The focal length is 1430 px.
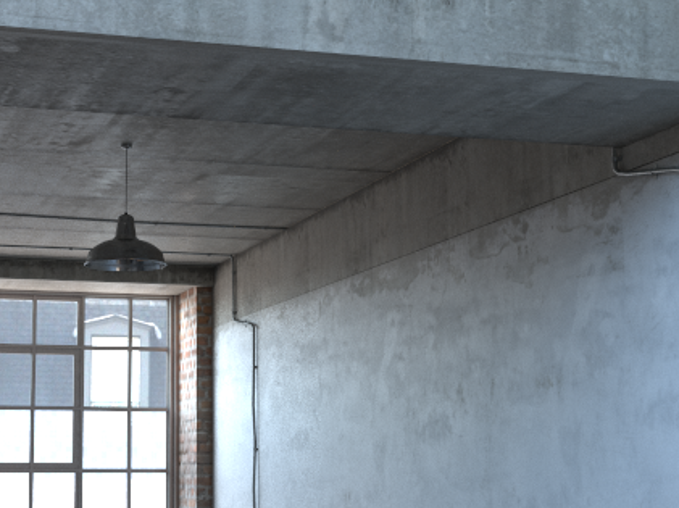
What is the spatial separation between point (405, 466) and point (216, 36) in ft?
15.4

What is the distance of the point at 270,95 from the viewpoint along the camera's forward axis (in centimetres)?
593

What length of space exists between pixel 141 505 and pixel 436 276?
20.0 ft

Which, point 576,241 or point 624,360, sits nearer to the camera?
point 624,360

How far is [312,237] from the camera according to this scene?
11.1 metres

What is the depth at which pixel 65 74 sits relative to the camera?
18.2 ft

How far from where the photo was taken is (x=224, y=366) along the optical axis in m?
13.2

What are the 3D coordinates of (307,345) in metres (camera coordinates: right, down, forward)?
(-0.26, 0.71, 11.14)

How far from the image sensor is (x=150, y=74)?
558 centimetres

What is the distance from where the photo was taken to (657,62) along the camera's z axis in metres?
5.86

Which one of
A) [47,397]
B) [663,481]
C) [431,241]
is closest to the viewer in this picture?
[663,481]

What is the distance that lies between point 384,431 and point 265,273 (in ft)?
9.58

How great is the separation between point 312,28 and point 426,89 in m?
0.74

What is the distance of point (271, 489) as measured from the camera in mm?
11813

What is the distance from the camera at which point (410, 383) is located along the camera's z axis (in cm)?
926

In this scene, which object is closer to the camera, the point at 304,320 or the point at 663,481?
the point at 663,481

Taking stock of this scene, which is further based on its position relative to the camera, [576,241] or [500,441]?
[500,441]

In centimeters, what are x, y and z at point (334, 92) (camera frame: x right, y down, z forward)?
(-2, -67, 591)

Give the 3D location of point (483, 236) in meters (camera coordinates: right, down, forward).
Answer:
(0.82, -0.10, 8.38)

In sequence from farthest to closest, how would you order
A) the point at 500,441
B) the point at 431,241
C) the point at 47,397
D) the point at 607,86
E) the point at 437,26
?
the point at 47,397
the point at 431,241
the point at 500,441
the point at 607,86
the point at 437,26

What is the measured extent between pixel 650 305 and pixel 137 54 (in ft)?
9.17

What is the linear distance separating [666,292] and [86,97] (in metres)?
2.76

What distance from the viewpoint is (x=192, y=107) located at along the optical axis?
6080mm
